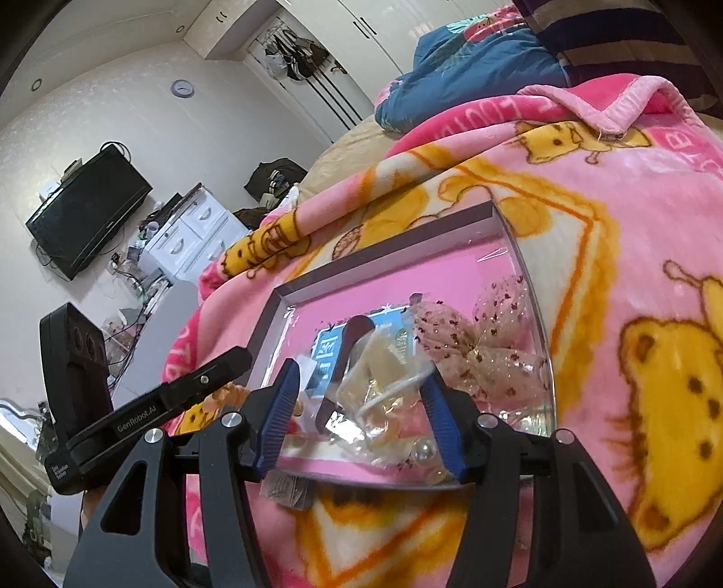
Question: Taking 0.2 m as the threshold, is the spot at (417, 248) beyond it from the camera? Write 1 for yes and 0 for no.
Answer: 1

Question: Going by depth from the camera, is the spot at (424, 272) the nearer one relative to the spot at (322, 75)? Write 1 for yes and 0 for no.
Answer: 1

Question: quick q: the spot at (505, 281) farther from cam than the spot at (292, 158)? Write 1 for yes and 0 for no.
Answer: 0

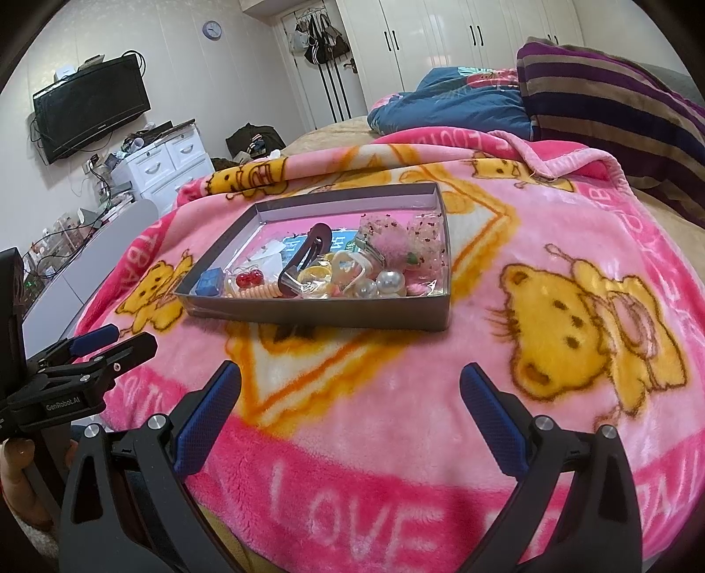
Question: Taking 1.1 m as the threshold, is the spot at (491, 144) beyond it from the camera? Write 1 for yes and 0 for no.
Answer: 0

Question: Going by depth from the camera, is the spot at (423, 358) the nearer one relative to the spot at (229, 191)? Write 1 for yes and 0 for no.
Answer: 1

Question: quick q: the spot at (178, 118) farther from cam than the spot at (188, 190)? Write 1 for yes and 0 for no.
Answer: 1

